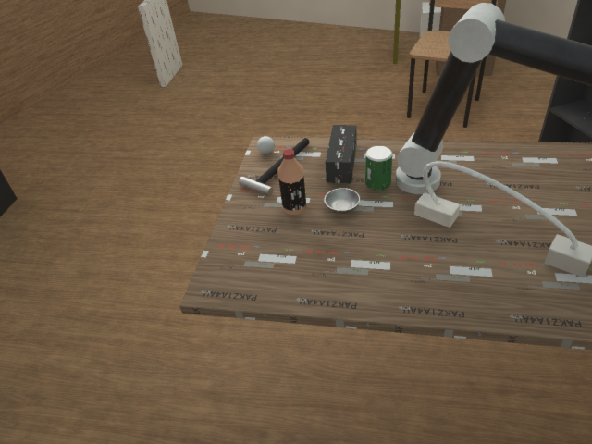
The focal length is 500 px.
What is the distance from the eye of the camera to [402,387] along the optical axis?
76.48 inches

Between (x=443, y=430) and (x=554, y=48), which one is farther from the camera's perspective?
(x=443, y=430)

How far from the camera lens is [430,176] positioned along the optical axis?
141.2cm

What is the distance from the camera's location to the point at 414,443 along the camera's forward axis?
1777 millimetres

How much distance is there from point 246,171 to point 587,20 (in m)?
1.630

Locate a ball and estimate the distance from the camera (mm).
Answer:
(265, 144), 1590 mm

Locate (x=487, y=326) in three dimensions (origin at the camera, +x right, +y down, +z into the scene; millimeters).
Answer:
(408, 224, 1062)

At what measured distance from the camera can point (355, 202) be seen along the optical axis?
4.564ft

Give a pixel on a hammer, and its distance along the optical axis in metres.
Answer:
[270,173], 1.510 metres

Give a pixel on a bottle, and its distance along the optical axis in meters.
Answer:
(291, 184), 1.320 meters

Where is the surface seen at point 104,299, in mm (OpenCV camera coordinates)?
(-933, 376, 2418)

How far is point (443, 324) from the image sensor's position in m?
1.077

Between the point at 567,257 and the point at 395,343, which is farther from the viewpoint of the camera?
the point at 395,343

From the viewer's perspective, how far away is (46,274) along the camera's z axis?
2.582 m

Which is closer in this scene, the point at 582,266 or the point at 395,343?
the point at 582,266

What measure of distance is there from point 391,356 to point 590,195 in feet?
3.356

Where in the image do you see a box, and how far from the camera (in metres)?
[340, 154], 1.460 metres

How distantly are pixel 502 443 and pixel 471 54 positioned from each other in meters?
1.367

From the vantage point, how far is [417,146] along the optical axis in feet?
4.355

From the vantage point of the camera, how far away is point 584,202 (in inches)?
52.32

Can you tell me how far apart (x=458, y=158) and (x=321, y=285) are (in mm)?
649
